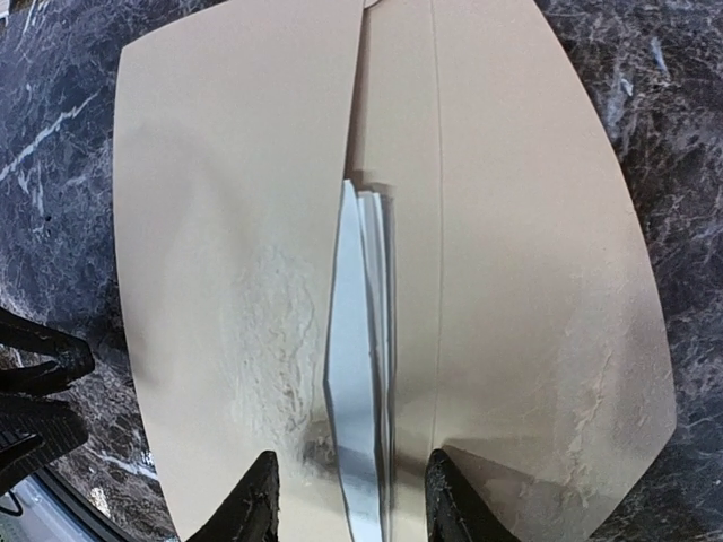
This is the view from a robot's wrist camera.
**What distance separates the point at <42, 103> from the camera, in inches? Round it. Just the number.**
6

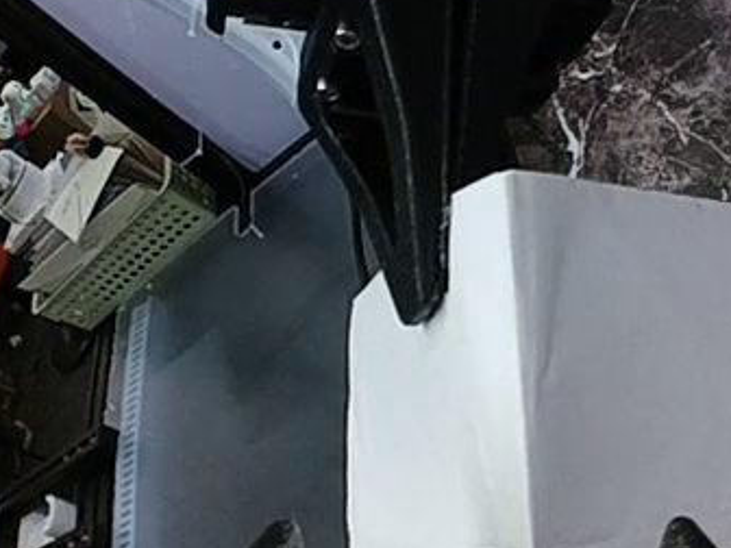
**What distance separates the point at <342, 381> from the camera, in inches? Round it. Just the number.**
22

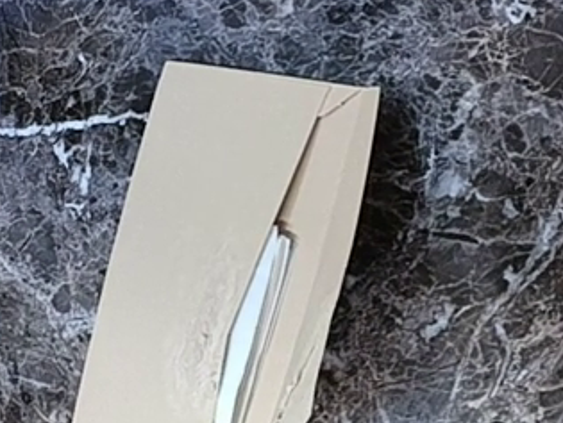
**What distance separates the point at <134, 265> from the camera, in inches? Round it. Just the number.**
11

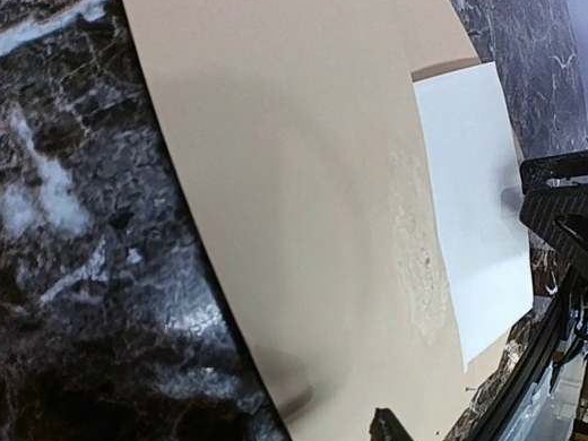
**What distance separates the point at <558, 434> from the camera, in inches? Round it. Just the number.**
19

